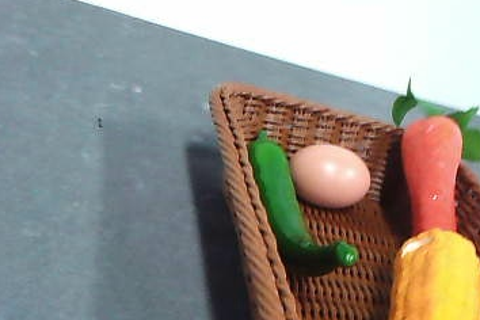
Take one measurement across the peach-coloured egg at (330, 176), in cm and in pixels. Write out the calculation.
Actual span ≈ 4.5 cm
Edge pixels: (330, 144), (330, 208)
Span in pixels = 208 - 144 = 64 px
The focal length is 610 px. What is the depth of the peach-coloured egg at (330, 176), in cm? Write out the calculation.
Depth = focal length × actual span / span in pixels = 610 × 4.5 / 64 = 42.9 cm
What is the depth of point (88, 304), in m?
0.304
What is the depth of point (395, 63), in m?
0.793
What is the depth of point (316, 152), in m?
0.427
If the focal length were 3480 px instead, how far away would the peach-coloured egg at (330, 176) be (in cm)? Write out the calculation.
Depth = focal length × actual span / span in pixels = 3480 × 4.5 / 64 = 244.7 cm
